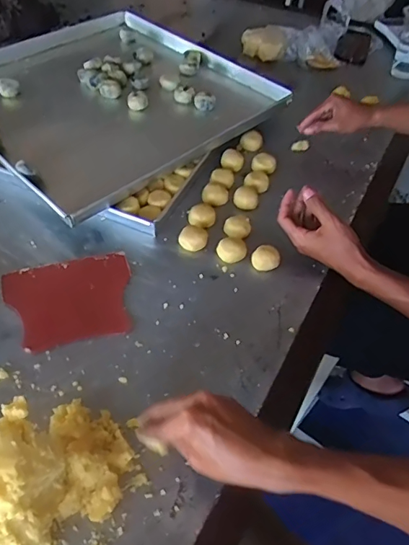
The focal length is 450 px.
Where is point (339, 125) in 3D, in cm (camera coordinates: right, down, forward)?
(23.2, -25.2, 82.1)

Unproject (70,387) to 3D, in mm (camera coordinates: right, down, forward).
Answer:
(-160, 137, 515)

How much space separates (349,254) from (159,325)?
264 millimetres

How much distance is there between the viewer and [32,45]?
964 mm

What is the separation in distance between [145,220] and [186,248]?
0.076 metres

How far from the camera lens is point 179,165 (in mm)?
773

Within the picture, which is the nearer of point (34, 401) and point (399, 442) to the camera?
point (34, 401)

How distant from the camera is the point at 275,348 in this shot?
57.0cm

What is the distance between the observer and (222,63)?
0.970 m

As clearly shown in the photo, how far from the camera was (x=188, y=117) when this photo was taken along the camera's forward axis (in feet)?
2.891

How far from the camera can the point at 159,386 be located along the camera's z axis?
521 mm

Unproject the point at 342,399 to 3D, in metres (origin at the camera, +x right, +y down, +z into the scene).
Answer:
(0.365, 0.338, 1.198)

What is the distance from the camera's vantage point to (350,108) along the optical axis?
0.806m

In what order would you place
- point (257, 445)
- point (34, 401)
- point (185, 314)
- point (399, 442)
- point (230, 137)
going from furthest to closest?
point (399, 442) > point (230, 137) > point (185, 314) > point (34, 401) > point (257, 445)

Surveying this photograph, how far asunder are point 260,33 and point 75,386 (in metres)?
0.965

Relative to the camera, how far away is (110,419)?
0.487 m

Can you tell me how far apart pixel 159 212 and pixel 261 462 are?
1.397 feet

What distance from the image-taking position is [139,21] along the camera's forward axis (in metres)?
1.074

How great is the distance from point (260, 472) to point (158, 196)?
0.471 metres

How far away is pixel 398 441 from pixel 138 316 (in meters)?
0.989

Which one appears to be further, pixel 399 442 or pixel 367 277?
pixel 399 442

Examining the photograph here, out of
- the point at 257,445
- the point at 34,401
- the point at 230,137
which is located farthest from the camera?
the point at 230,137

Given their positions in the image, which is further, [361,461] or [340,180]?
[340,180]
